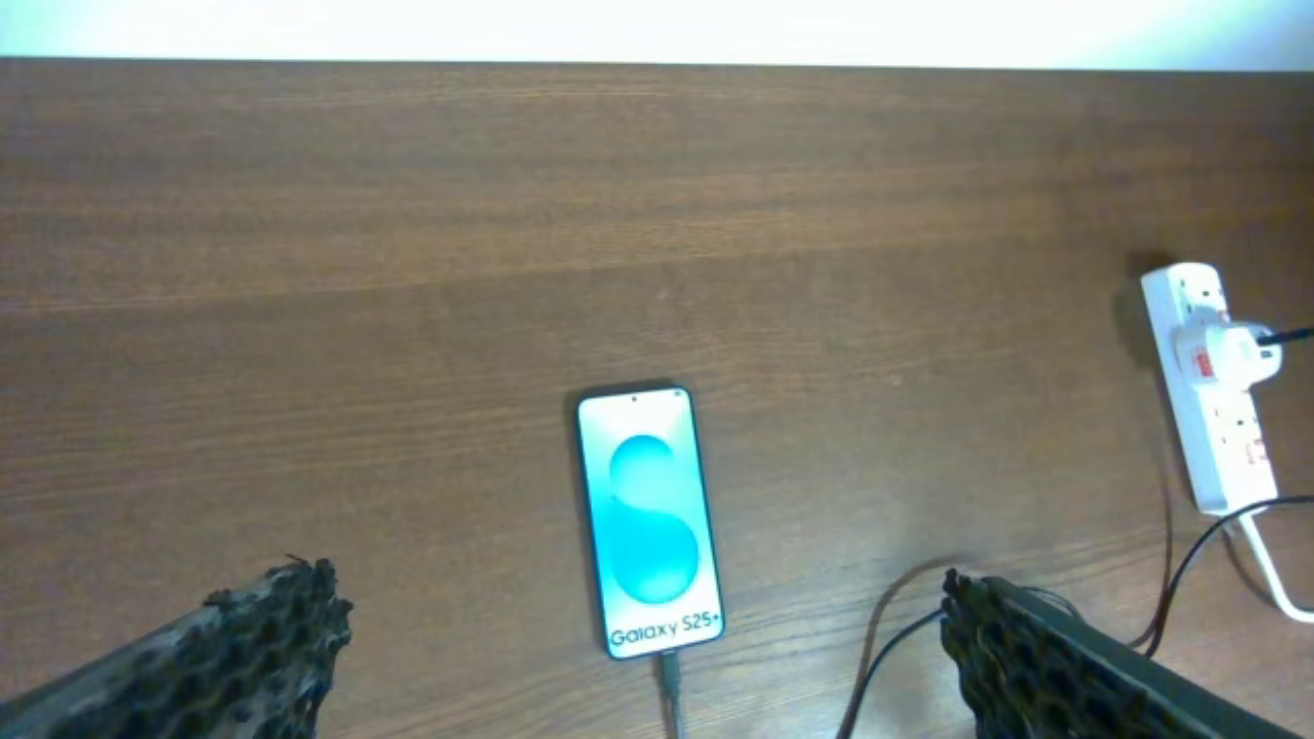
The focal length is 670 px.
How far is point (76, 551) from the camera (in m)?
0.338
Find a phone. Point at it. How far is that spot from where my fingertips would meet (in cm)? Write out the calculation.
Where the fingertips would meet: pixel (651, 606), depth ≈ 9.5 cm
Phone: pixel (653, 553), depth ≈ 40.7 cm
Forward = object depth − fingertip depth = 40.7 − 9.5 = 31.2 cm
Right of the fingertips ≈ -0.2 cm
Down from the fingertips ≈ 7.8 cm
Distance = √(forward² + right² + down²) = √(31.2² + (-0.2)² + 7.8²) = 32.2 cm
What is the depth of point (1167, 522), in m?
0.532
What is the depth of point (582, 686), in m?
0.392
